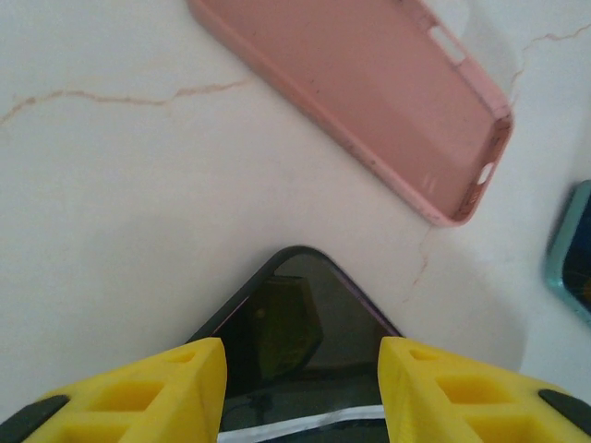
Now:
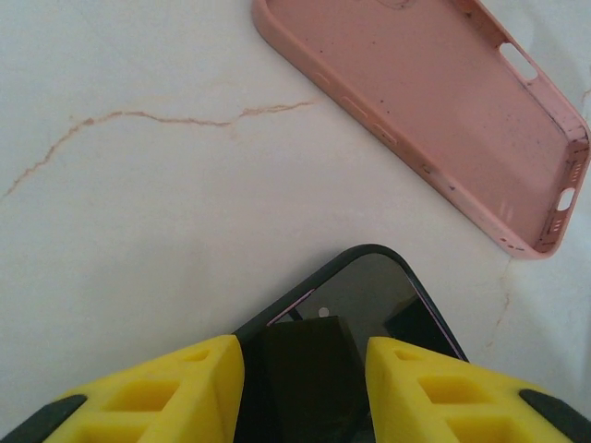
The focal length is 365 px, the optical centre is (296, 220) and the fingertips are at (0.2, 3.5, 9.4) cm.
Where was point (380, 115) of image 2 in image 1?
[307, 97]
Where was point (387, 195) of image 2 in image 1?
[315, 168]
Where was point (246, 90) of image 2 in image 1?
[180, 71]
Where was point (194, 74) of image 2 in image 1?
[130, 56]
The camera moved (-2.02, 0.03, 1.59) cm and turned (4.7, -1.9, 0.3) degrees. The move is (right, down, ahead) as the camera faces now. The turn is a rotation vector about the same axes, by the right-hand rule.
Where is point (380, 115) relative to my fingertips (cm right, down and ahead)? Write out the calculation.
In image 1: (307, 97)
Lens distortion: small
With the camera's turn undone = (307, 97) rotated by (-4.7, 1.9, -0.3) degrees = (318, 129)
Shift in x = 318 - 380 = -62 px
Pixels from centre = 318 - 296 = 22 px
Depth = (focal length × move right - pixels from centre × move ahead) / shift = (365 × (-2.02) - 22 × 1.59) / (-62) = (-737.3 - 34.98) / (-62) = -772.28 / (-62) = 12.5 cm
Right of the camera = (x - centre x) × depth / focal length = (380 - 296) × 12.5 / 365 = 2.9 cm
Down from the camera = (y - centre y) × depth / focal length = (115 - 220) × 12.5 / 365 = -3.6 cm
Offset = (right, down, depth) - fingertips = (2.9, -3.6, 12.5) - (0.2, 3.5, 9.4) = (2.7, -7.1, 3.1) cm
Between the fingers? no
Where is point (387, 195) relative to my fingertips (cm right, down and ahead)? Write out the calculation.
In image 1: (315, 168)
Lens distortion: small
With the camera's turn undone = (315, 168) rotated by (-4.7, 1.9, -0.3) degrees = (327, 198)
Shift in x = 327 - 387 = -60 px
Pixels from centre = 327 - 296 = 31 px
Depth = (focal length × move right - pixels from centre × move ahead) / shift = (365 × (-2.02) - 31 × 1.59) / (-60) = (-737.3 - 49.29) / (-60) = -786.59 / (-60) = 13.1 cm
Right of the camera = (x - centre x) × depth / focal length = (387 - 296) × 13.1 / 365 = 3.3 cm
Down from the camera = (y - centre y) × depth / focal length = (195 - 220) × 13.1 / 365 = -0.9 cm
Offset = (right, down, depth) - fingertips = (3.3, -0.9, 13.1) - (0.2, 3.5, 9.4) = (3.1, -4.4, 3.7) cm
Between the fingers? no
